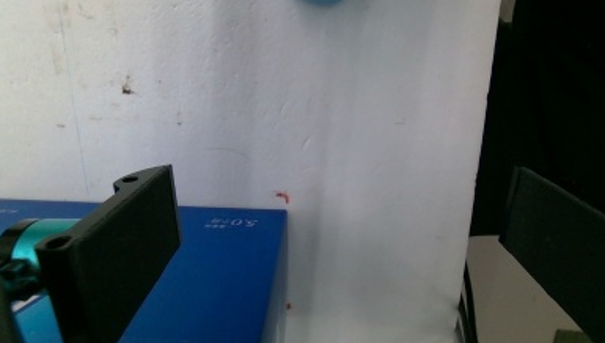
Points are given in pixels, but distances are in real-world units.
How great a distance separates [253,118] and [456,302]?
0.727 ft

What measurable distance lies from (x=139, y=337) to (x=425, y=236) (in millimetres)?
209

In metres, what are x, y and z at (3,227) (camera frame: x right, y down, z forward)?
(-0.187, 0.035, 0.217)

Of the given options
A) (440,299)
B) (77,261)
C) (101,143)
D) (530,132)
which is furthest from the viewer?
(530,132)

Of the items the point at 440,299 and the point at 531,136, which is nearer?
the point at 440,299

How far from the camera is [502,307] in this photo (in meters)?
0.955

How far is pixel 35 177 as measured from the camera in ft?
0.860

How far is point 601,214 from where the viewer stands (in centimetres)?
6.7

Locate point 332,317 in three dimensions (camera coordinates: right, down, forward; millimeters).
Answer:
(25, 122, 285)

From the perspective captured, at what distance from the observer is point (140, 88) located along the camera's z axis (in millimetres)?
245

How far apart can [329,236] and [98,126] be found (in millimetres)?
191

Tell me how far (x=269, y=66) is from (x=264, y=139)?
2.01 inches

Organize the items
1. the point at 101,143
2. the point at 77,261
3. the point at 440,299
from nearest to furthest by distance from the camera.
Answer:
the point at 77,261, the point at 101,143, the point at 440,299

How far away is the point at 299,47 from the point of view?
0.235 metres

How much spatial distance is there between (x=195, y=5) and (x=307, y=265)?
0.677ft

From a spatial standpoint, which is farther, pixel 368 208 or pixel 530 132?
pixel 530 132

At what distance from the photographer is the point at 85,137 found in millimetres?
254

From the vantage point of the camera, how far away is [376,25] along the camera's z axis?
23.1 cm

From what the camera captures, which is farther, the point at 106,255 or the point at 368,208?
the point at 368,208

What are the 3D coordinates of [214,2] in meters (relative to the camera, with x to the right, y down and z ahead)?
(-0.059, -0.114, 0.230)

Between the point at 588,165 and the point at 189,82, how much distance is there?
1.145ft

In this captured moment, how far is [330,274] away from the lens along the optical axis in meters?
0.275

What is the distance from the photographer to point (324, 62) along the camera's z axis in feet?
0.778
